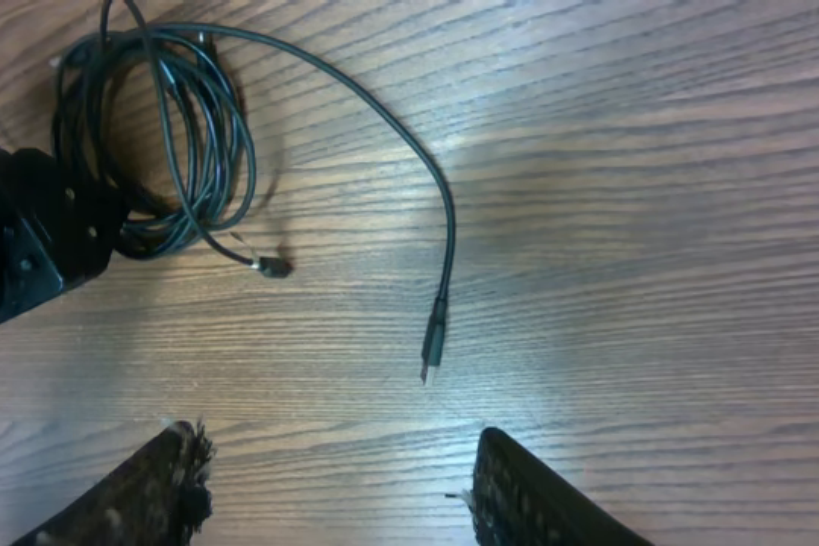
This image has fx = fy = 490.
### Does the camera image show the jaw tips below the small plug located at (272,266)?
Yes

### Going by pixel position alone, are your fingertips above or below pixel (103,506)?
Above

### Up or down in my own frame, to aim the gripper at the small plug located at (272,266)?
Down

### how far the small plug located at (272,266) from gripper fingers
About 20.8cm

